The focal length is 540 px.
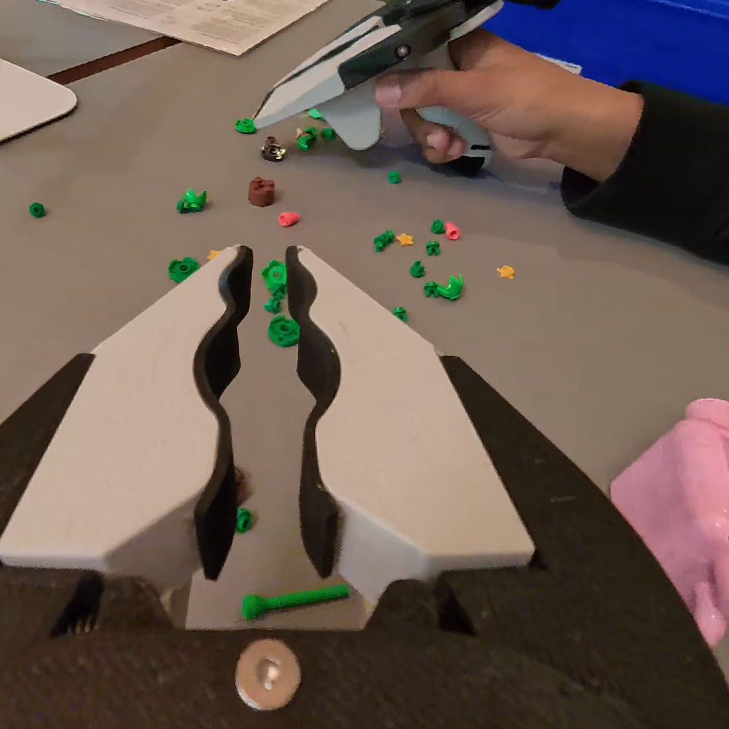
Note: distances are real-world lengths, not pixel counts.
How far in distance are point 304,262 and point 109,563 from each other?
7.6cm

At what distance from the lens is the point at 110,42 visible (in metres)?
0.413

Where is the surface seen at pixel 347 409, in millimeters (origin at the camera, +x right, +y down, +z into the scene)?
(-4, 6, 86)

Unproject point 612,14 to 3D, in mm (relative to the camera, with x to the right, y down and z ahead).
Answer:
(178, -263, 408)

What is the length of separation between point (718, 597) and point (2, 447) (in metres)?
0.194

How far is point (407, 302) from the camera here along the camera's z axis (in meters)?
0.287

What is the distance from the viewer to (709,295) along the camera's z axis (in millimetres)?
351

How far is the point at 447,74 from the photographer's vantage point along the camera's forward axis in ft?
1.020

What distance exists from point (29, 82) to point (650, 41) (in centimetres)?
46.0

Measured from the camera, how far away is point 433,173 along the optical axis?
0.379m

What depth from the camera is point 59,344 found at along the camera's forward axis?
0.217 m

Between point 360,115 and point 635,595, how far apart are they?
31.6 centimetres

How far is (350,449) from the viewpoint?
0.080 metres

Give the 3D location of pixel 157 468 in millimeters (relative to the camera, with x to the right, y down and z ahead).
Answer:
(-29, 14, 73)

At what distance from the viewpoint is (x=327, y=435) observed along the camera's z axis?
82 millimetres

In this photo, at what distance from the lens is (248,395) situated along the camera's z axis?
226 mm
